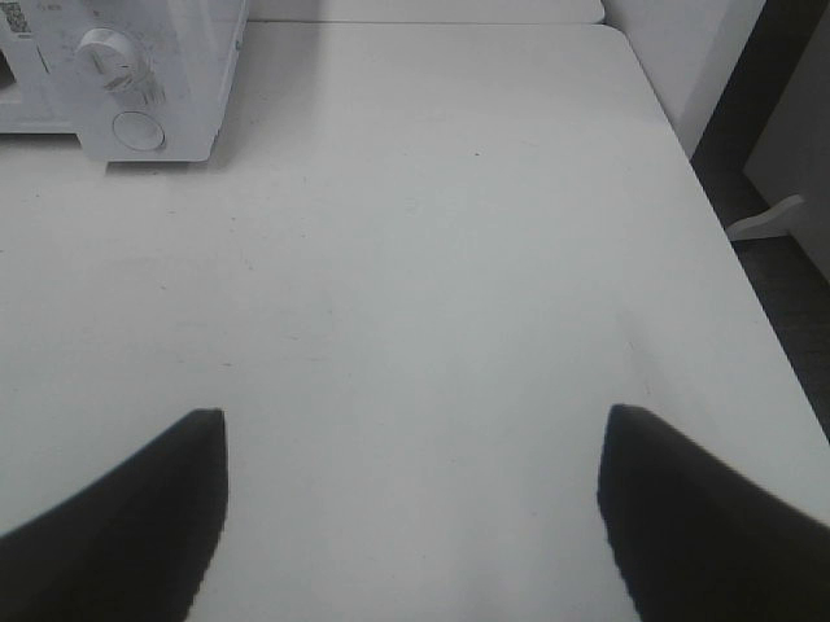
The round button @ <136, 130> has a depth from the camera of 0.484 metres.
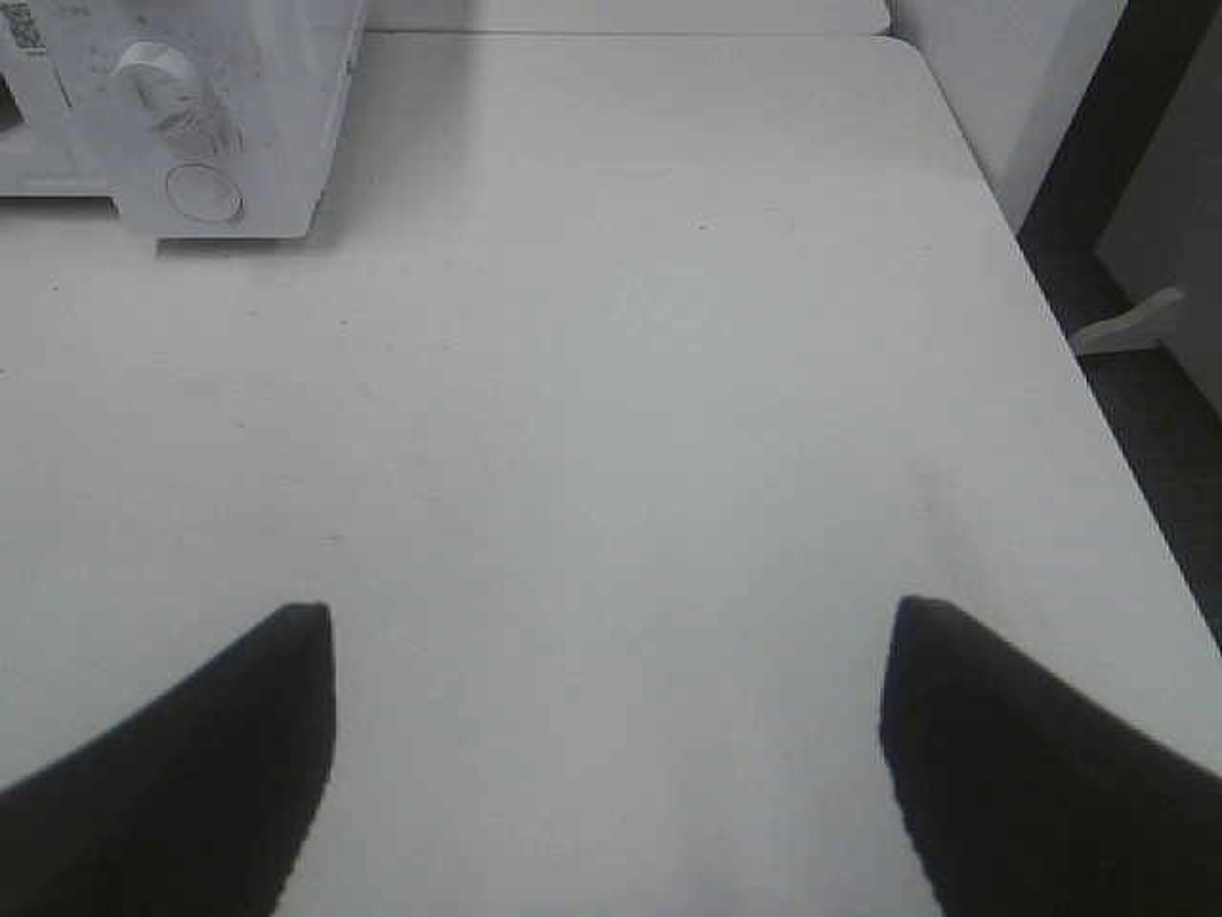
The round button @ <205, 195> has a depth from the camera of 0.486 metres.
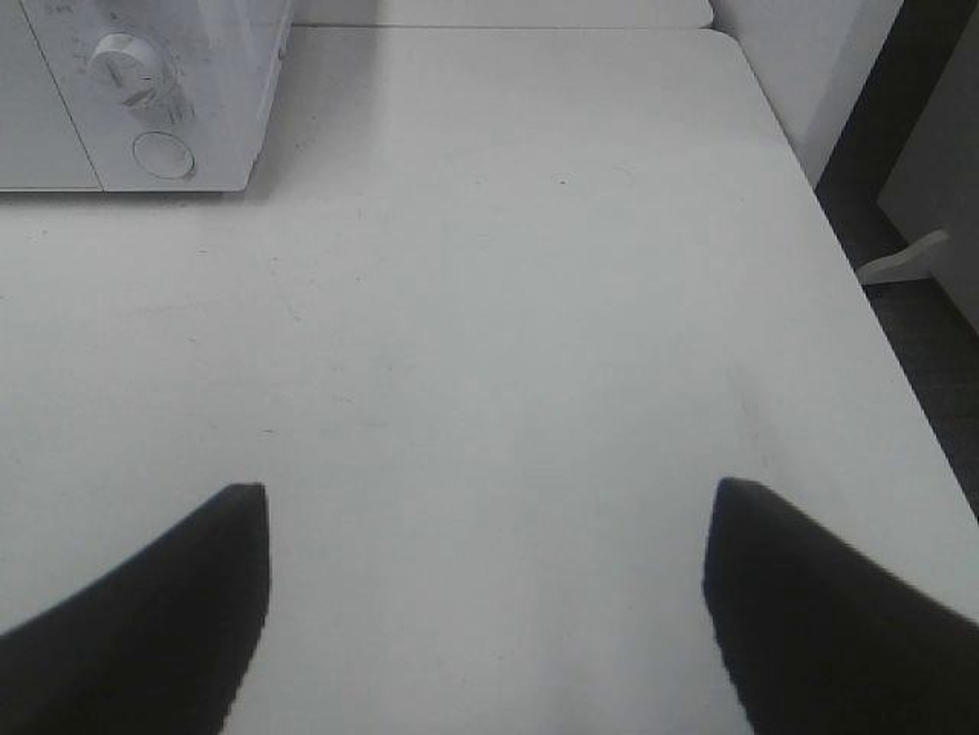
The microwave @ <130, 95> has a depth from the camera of 0.433 metres.
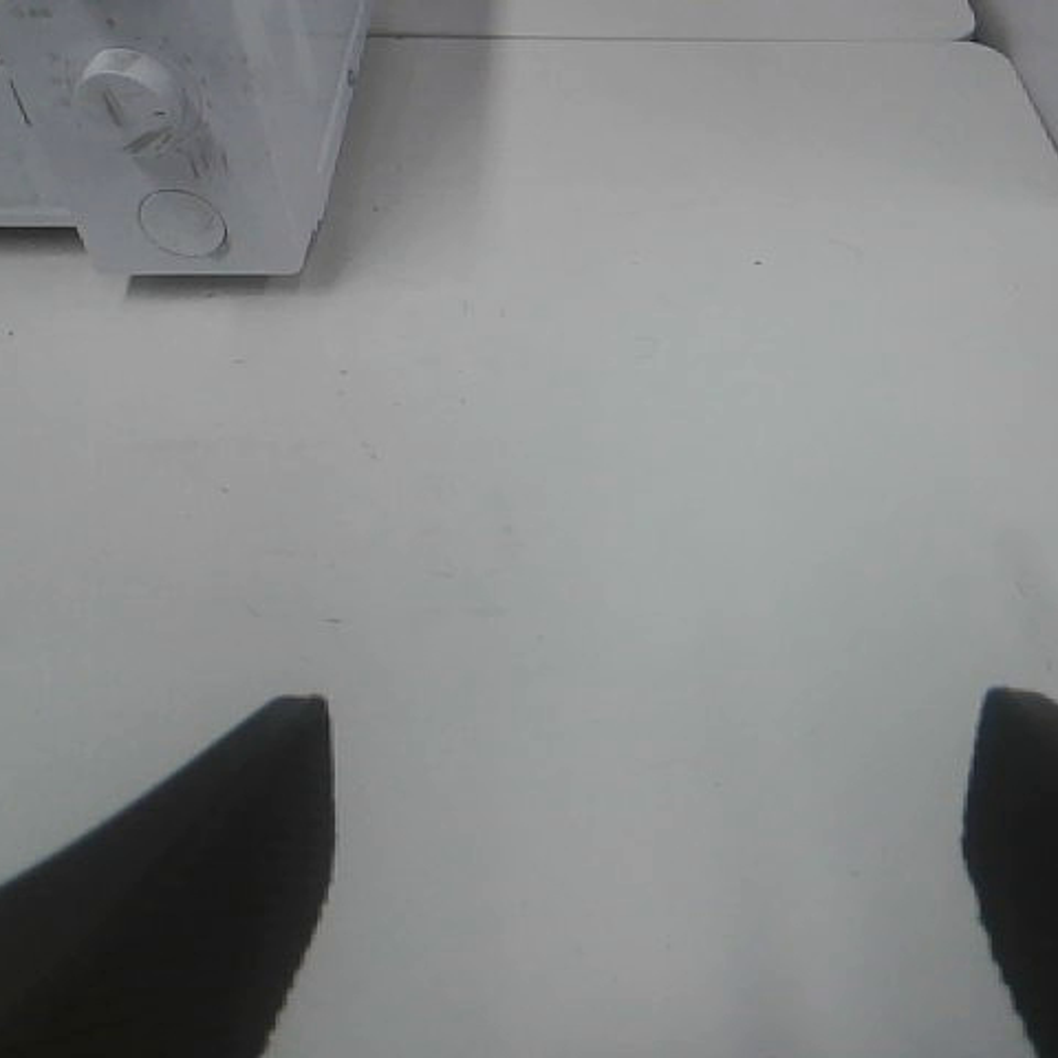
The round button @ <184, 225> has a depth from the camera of 0.486 metres.
